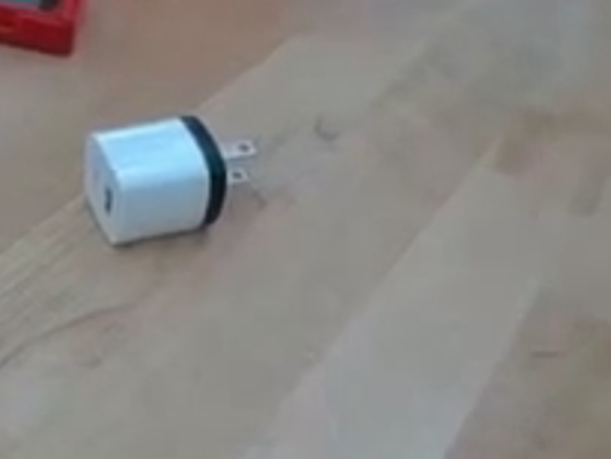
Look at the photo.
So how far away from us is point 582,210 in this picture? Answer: roughly 0.366 m
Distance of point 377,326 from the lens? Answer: roughly 0.297 m
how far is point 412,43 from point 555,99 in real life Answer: roughly 0.066 m
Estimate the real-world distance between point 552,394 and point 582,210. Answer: roughly 0.099 m
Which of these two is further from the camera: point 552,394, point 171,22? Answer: point 171,22
